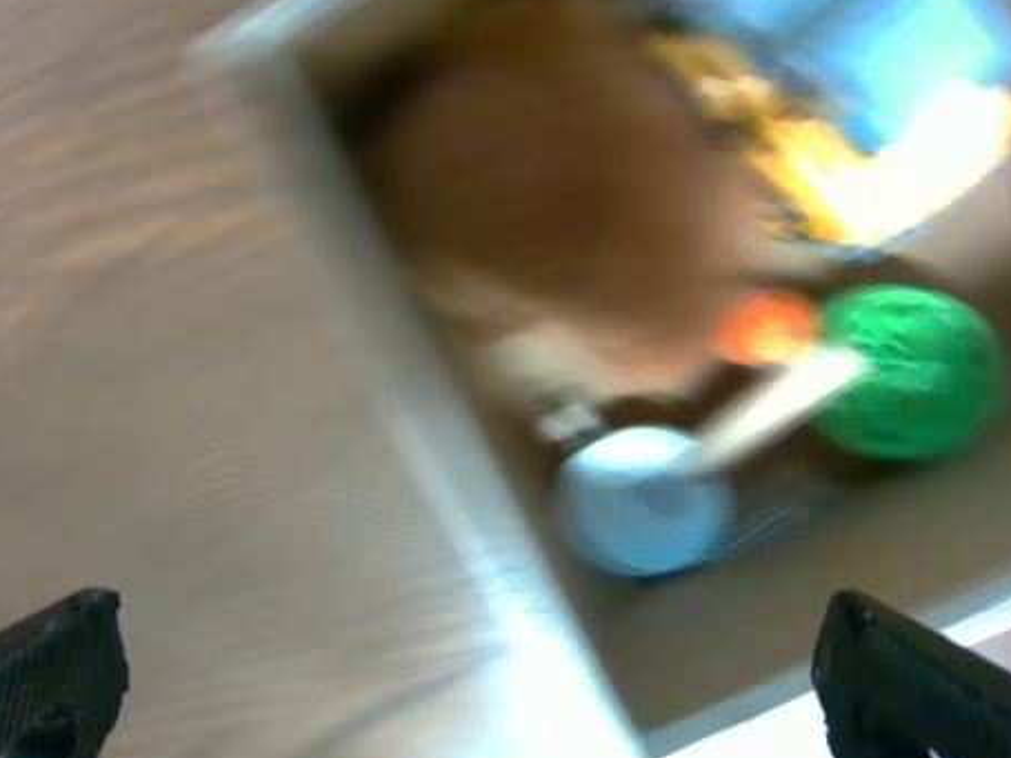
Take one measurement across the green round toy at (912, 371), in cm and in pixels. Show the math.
True size ≈ 5.4 cm
Endpoints: (907, 461), (918, 290)
Apparent size = √((918 - 907)² + (461 - 290)²) = 171 px
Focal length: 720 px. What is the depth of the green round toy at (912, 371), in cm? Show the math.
Distance from the camera = focal length · true size / apparent size = 720 · 5.4 / 171 = 22.7 cm
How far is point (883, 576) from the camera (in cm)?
17.7
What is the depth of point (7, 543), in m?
0.29
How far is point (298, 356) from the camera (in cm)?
26.5
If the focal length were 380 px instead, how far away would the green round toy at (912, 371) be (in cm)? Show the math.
Distance from the camera = focal length · true size / apparent size = 380 · 5.4 / 171 = 12.0 cm
